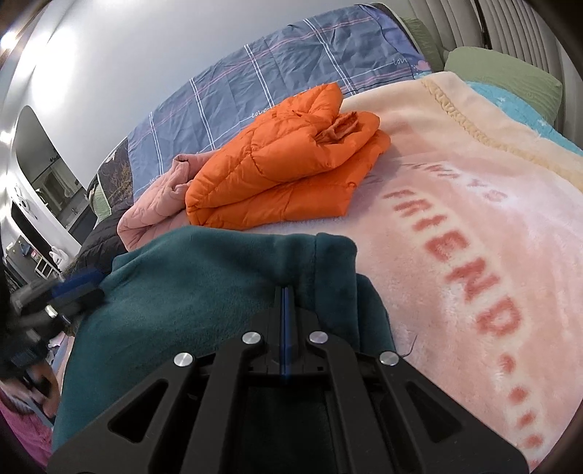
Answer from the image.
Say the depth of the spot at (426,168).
23.3cm
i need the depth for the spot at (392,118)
39.3cm
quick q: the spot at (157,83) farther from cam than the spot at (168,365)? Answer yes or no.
yes
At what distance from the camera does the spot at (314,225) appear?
22.0cm
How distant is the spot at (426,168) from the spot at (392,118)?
23.9cm
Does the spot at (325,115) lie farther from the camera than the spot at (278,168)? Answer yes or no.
yes
